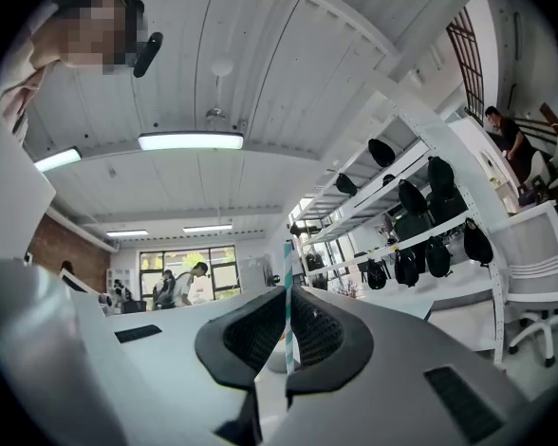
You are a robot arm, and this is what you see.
**The surface at x=173, y=135: more than 0.6 meters from the lens or not?**
yes

**The surface at x=307, y=96: more than 1.1 meters from the lens or not?**
yes

**The surface at x=215, y=150: more than 5 meters from the lens or not?**
no

**The surface at x=282, y=143: more than 4 meters from the lens or not?**
no

